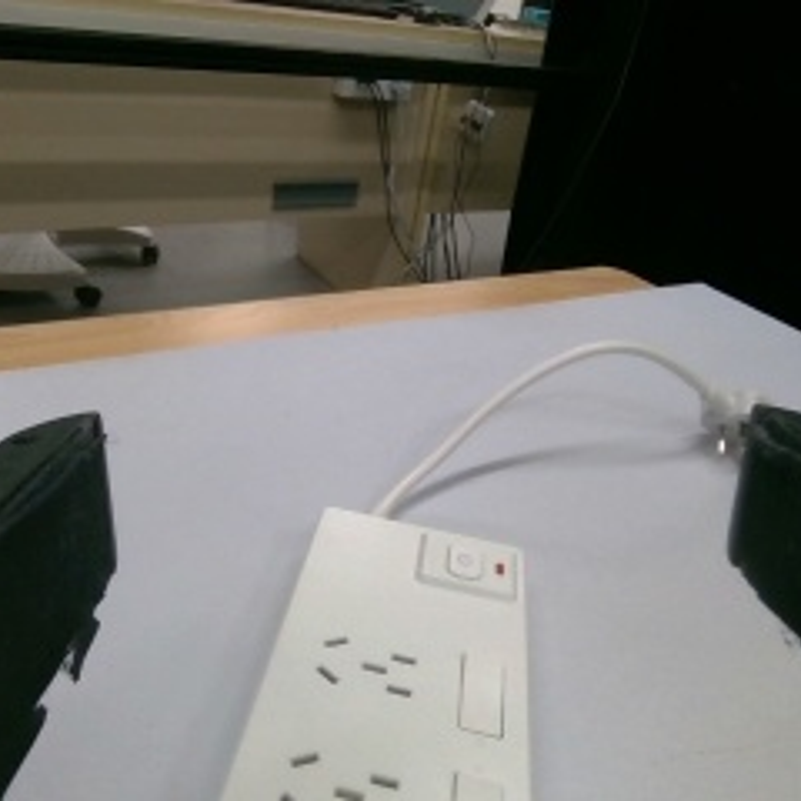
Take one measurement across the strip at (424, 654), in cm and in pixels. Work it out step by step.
Real size ~ 8.7 cm
Endpoints: (272, 654), (525, 654)
Size in the image = 525 - 272 = 253 px
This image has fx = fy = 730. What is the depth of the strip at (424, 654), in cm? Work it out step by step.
Depth = focal length * real size / size in the image = 730 * 8.7 / 253 = 25.1 cm
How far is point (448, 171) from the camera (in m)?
1.72
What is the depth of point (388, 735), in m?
0.21
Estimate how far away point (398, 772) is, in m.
0.21
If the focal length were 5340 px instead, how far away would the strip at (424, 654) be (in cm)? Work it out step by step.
Depth = focal length * real size / size in the image = 5340 * 8.7 / 253 = 183.6 cm
